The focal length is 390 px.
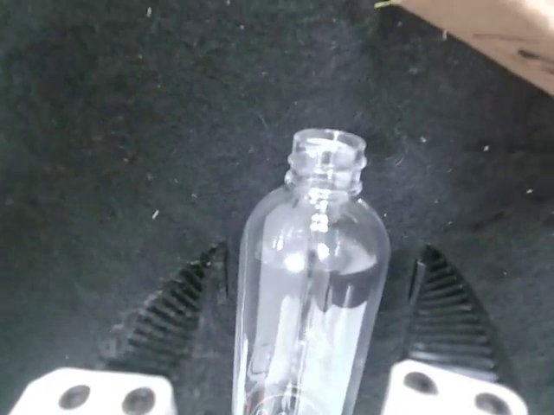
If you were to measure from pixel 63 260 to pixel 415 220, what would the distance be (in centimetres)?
12.3

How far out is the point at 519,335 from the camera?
14.9 centimetres

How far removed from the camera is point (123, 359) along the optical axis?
0.08 meters

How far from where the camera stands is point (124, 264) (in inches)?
5.55

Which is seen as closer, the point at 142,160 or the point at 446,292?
the point at 446,292

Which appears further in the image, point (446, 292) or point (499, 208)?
point (499, 208)

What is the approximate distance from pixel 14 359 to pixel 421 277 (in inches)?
6.35

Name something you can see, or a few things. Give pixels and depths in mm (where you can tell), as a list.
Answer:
- black cloth [105, 104]: 119 mm
- uncapped clear bottle [312, 321]

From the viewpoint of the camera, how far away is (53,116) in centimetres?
12.1

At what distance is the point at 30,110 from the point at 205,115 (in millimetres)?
53

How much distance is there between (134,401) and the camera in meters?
0.08

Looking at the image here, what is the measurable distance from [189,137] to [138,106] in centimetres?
1.7

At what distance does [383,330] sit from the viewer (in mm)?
149

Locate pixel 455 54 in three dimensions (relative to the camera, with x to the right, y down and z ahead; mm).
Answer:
(52, -42, 111)

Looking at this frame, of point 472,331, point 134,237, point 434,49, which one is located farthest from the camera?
point 134,237

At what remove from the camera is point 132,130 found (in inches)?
4.79

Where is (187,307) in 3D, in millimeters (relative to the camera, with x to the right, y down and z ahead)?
(-21, 26, 100)

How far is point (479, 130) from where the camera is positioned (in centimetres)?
11.9
